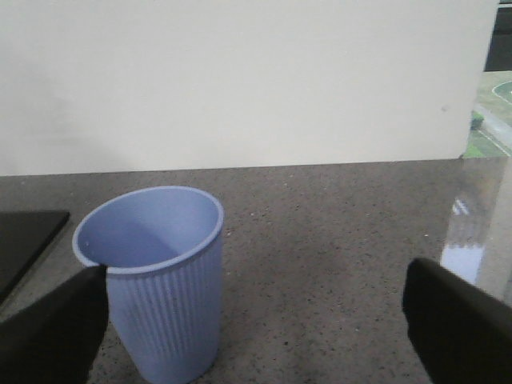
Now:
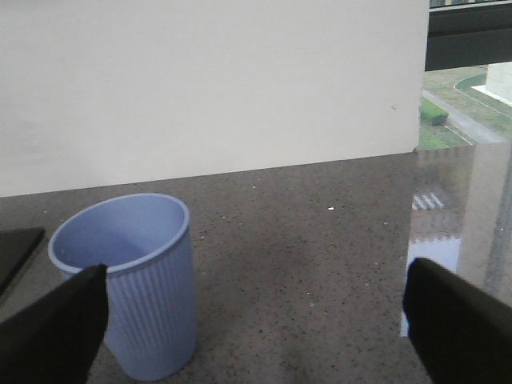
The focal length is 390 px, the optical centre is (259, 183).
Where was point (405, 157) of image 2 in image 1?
[450, 163]
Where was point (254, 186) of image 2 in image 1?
[285, 183]
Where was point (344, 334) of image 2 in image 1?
[378, 356]
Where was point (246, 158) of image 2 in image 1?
[278, 152]
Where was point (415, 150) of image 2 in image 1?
[461, 157]
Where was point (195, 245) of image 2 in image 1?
[221, 241]
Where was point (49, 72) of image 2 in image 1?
[85, 51]
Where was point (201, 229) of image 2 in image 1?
[228, 225]
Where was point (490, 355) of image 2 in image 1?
on the gripper
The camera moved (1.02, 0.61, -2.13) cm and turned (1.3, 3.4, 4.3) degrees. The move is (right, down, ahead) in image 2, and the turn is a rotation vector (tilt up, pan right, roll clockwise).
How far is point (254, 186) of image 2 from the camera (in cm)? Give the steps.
In image 1: (285, 183)
Lens distortion: small
Without the rotation = (285, 183) rotated by (-1.3, -3.4, -4.3) degrees = (262, 191)
Shift in x = 262 - 254 = 8 px, too small to triangulate
Estimated depth ≈ 49.6 cm
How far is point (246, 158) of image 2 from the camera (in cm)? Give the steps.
In image 1: (278, 152)
Lens distortion: small
Without the rotation = (278, 152) rotated by (-1.3, -3.4, -4.3) degrees = (253, 160)
Shift in x = 253 - 246 = 7 px, too small to triangulate
Estimated depth ≈ 53.8 cm
